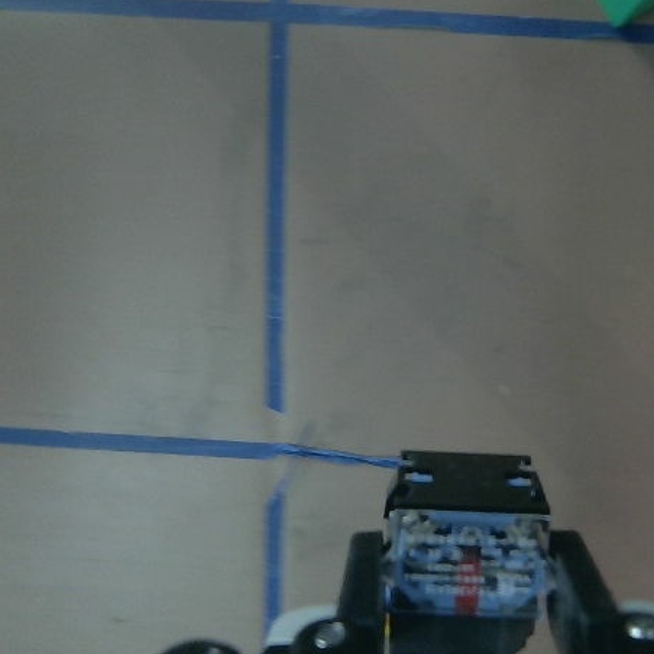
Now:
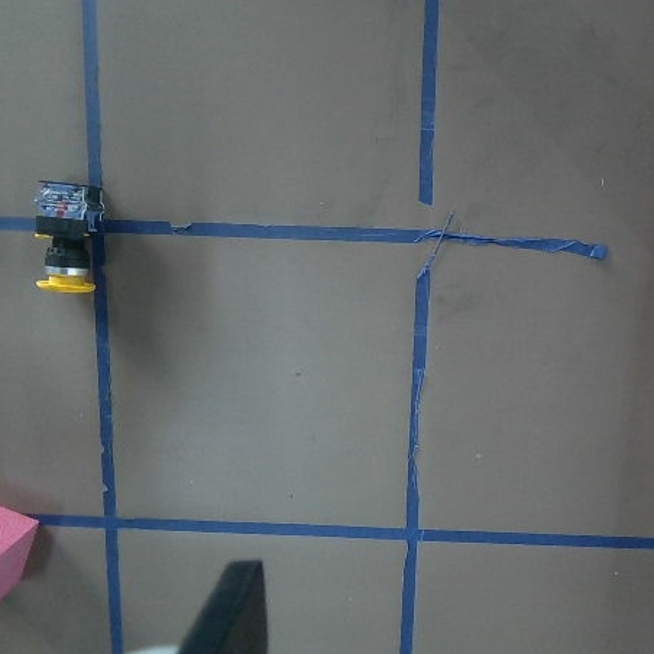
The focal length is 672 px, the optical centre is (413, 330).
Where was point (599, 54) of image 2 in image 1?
[498, 230]
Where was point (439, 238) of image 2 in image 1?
[295, 454]
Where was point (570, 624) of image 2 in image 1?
out of view
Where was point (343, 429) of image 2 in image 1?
out of view
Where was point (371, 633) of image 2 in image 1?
out of view
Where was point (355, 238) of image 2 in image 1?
[184, 451]
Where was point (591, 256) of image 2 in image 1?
hidden
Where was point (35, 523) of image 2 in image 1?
out of view
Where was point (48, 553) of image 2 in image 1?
out of view
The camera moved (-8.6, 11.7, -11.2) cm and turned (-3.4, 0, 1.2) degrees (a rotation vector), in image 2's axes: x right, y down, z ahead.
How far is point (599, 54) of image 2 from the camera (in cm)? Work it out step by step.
Match in image 1: (498, 230)
Lens distortion: small
With the camera's turn undone = (498, 230) rotated by (3.4, 0, -1.2) degrees = (496, 187)
Parallax in y = 187 - 54 = 133 px
Pixels from centre = 187 - 330 = -143 px
Depth = (focal length * move down - pixels from centre * move ahead) / parallax = (672 * 11.7 - (-143) * (-11.2)) / 133 = (7862.4 - 1601.6) / 133 = 6260.8 / 133 = 47.1 cm
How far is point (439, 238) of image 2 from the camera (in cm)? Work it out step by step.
Match in image 1: (295, 454)
Lens distortion: small
With the camera's turn undone = (295, 454) rotated by (3.4, 0, -1.2) degrees = (298, 416)
Parallax in y = 416 - 238 = 178 px
Pixels from centre = 416 - 330 = 86 px
Depth = (focal length * move down - pixels from centre * move ahead) / parallax = (672 * 11.7 - 86 * (-11.2)) / 178 = (7862.4 - (-963.2)) / 178 = 8825.6 / 178 = 49.6 cm
